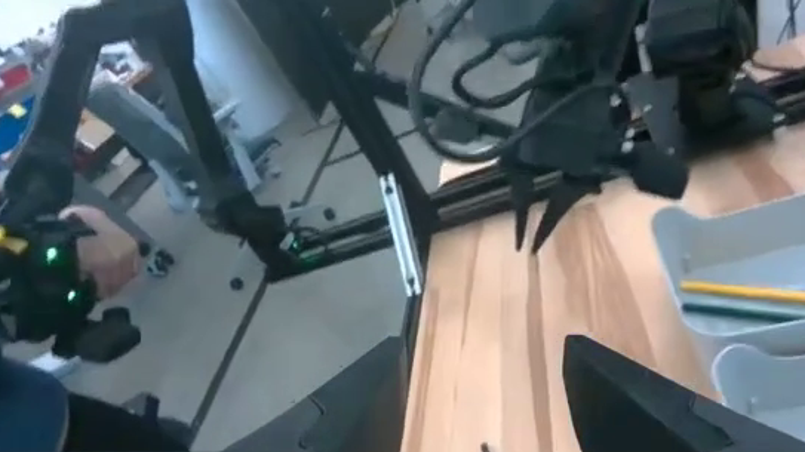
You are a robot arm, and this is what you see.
> how far the yellow pencil at 758,294 from gripper fingers
No need to be exact.
~0.38 m
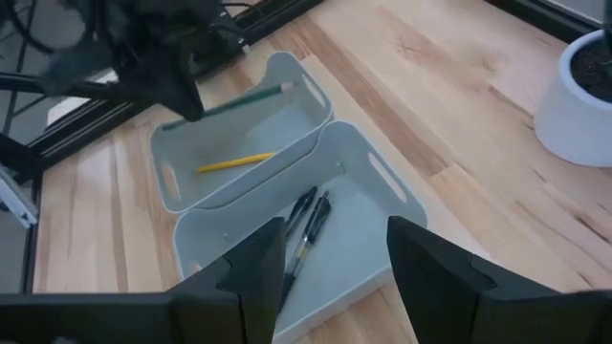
> how far the adjoining tray at 345,167 from gripper fingers
No need to be exact.
~0.24 m
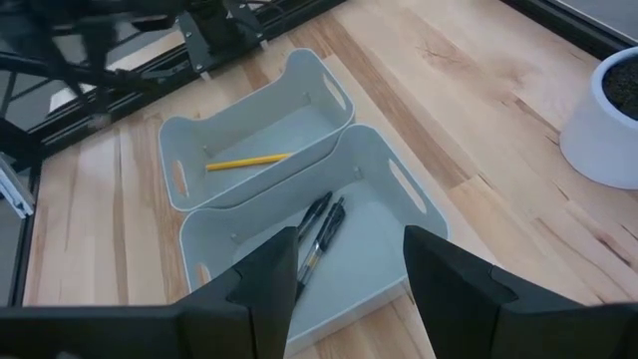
> how far the white pot at 599,135 from gripper fingers
No need to be exact.
~0.27 m
